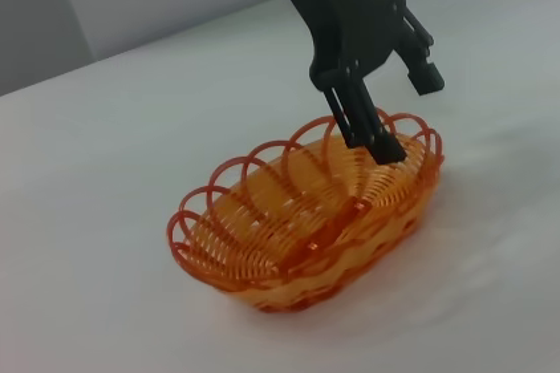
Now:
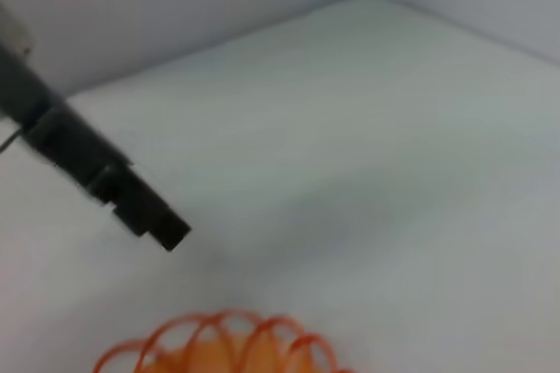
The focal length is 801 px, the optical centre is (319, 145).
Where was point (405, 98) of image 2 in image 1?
[458, 42]
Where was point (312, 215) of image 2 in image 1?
hidden
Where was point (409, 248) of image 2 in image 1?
[468, 178]
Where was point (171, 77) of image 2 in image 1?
[225, 30]
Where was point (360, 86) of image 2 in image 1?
hidden
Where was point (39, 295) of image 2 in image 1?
[113, 226]
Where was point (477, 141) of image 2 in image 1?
[532, 79]
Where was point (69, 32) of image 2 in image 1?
out of view
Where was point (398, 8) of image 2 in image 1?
out of view
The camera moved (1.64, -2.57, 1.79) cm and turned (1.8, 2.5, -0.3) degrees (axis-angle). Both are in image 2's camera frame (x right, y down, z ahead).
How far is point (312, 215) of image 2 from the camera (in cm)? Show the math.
Same point in image 1: hidden, so can't triangulate
Estimated depth ≈ 54.5 cm
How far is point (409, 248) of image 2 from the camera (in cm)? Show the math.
Same point in image 1: (468, 178)
Lens distortion: small
Without the rotation = (468, 178) rotated by (-1.8, -2.5, 0.3) degrees = (432, 204)
Shift in y = 204 − 248 = -44 px
Pixels from centre = 204 − 145 = 59 px
Depth = (focal length × move down − pixels from centre × move ahead) ÷ shift = (801 × (-2.57) − 59 × 1.79) ÷ (-44) = (-2058.57 − 105.61) ÷ (-44) = -2164.18 ÷ (-44) = 49.2 cm
